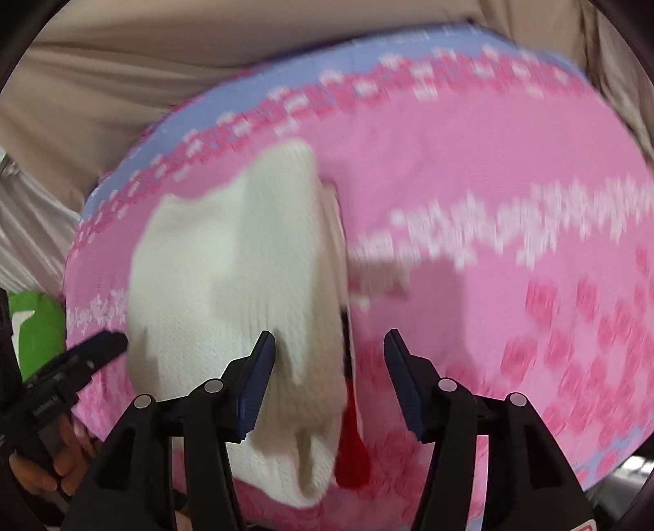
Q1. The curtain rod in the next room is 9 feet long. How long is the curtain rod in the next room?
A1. 9 feet

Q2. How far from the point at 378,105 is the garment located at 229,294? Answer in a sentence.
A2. I get 10.8 in.

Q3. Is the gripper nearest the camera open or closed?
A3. The gripper is open.

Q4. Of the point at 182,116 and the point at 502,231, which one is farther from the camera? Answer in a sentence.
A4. My answer is the point at 182,116.

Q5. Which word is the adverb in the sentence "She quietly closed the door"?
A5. Quietly

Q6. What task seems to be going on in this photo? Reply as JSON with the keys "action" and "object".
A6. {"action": "folding or handling", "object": "knitted garment"}

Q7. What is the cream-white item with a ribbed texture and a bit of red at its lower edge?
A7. A folded knitted garment

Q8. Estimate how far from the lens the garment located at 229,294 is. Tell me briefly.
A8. 6.4 in.

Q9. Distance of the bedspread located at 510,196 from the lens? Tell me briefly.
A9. Close to 7.0 in.

